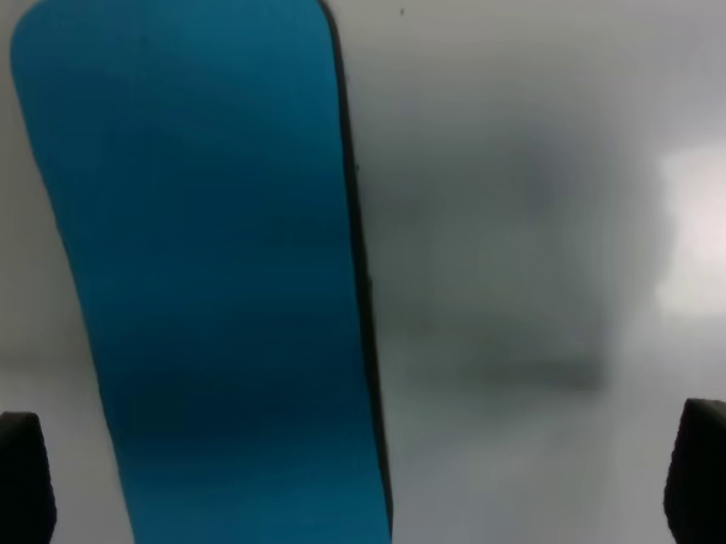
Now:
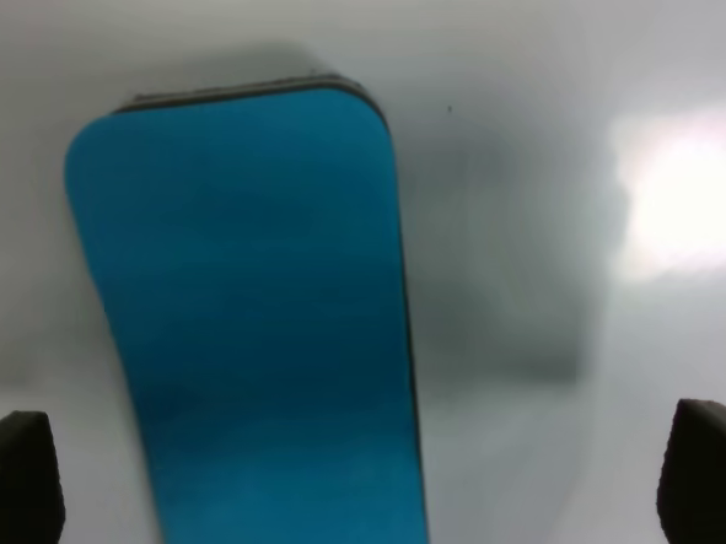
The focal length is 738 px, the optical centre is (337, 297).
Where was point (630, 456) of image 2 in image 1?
[594, 398]
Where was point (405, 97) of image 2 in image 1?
[366, 21]
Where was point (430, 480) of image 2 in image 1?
[392, 416]
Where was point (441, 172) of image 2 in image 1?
[401, 98]
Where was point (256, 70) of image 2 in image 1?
out of view
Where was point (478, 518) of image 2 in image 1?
[440, 458]
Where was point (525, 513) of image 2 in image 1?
[487, 455]
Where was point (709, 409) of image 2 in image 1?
on the gripper
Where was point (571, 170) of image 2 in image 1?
[530, 97]
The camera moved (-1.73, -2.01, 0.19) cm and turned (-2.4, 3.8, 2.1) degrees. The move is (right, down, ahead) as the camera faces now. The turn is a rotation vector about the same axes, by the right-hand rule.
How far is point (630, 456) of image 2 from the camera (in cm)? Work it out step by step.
Same point in image 1: (594, 398)
Lens distortion: small
Corrected for the turn = (594, 398) rotated by (2.4, -3.8, -2.1) degrees = (542, 357)
Shift in y = 357 - 456 = -99 px
Pixels from centre = 357 - 297 = 60 px
Depth = (focal length * move down - pixels from centre * move ahead) / shift = (738 * (-2.01) - 60 * 0.19) / (-99) = (-1483.38 - 11.4) / (-99) = -1494.78 / (-99) = 15.1 cm
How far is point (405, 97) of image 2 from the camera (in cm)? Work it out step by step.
Same point in image 1: (366, 21)
Lens distortion: small
Corrected for the turn = (366, 21) rotated by (2.4, -3.8, -2.1) degrees = (306, -15)
Shift in y = -15 - 97 = -112 px
Pixels from centre = -15 - 297 = -312 px
Depth = (focal length * move down - pixels from centre * move ahead) / shift = (738 * (-2.01) - (-312) * 0.19) / (-112) = (-1483.38 - (-59.28)) / (-112) = -1424.1 / (-112) = 12.7 cm
